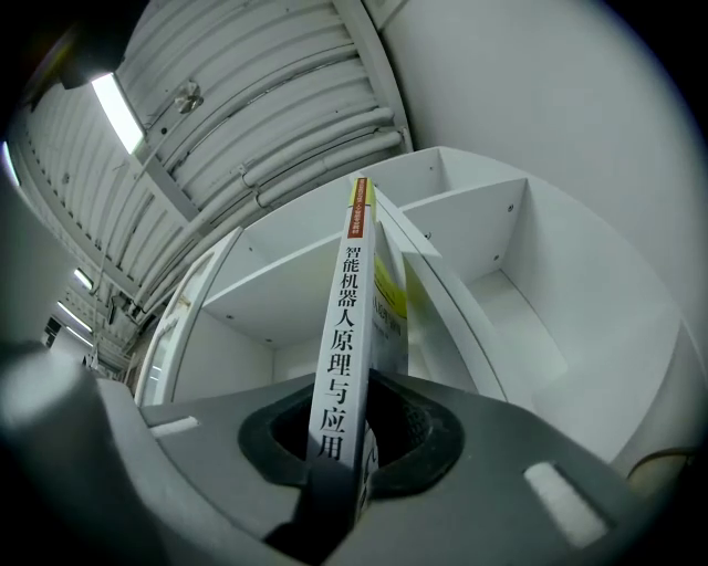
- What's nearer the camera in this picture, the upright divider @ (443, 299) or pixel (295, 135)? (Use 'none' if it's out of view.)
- the upright divider @ (443, 299)
